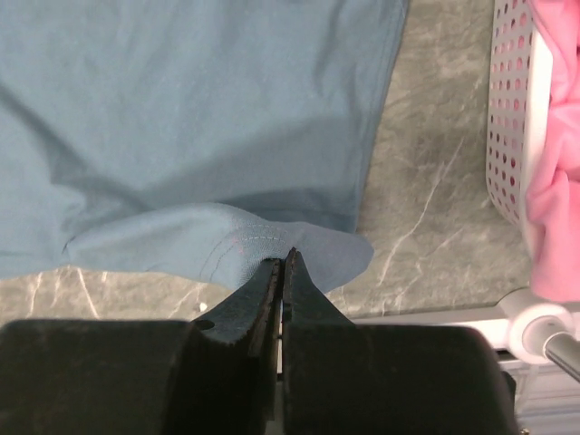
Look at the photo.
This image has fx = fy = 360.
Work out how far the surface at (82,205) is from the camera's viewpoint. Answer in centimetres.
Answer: 26.8 centimetres
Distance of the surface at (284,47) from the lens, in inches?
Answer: 9.7 inches
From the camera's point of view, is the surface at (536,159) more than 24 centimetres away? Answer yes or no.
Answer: no
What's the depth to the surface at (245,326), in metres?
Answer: 0.073 metres
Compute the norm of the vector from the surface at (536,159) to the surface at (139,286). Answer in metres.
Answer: 0.290 metres
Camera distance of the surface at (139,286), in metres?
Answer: 0.290 metres
